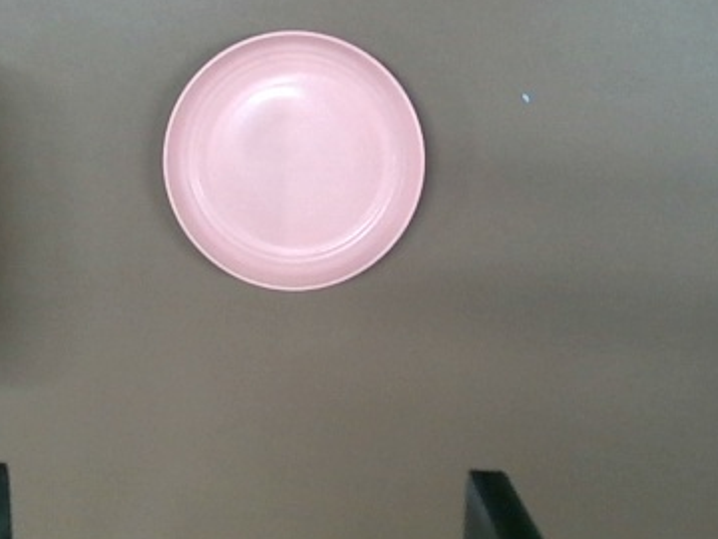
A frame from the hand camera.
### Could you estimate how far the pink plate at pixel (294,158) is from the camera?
About 60.2 cm

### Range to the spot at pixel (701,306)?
About 65.9 cm

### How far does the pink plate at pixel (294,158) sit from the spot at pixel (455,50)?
About 14.9 cm

